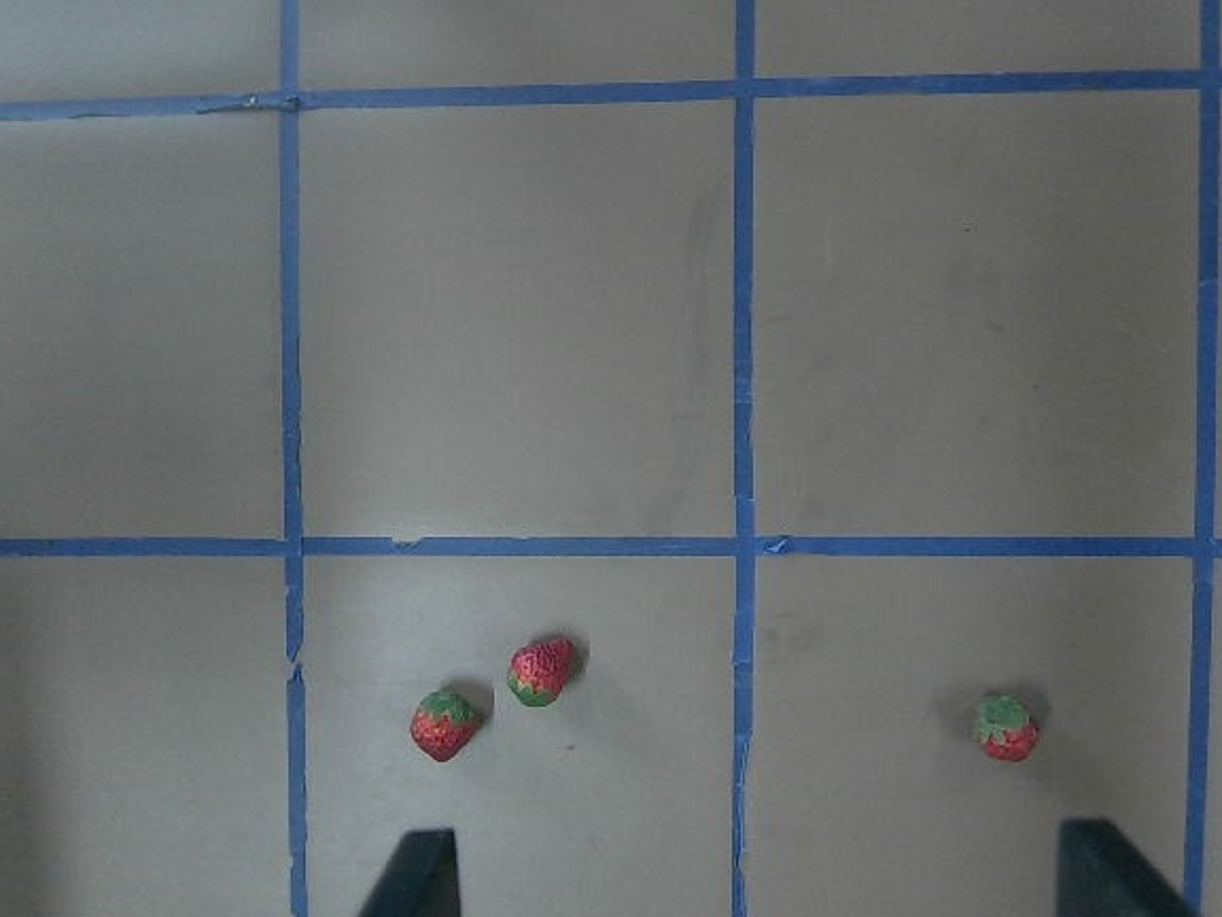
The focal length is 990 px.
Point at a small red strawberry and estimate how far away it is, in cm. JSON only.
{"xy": [446, 722], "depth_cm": 50.6}
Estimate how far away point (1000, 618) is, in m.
0.516
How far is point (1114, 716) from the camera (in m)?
0.514
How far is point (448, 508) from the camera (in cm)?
52.9
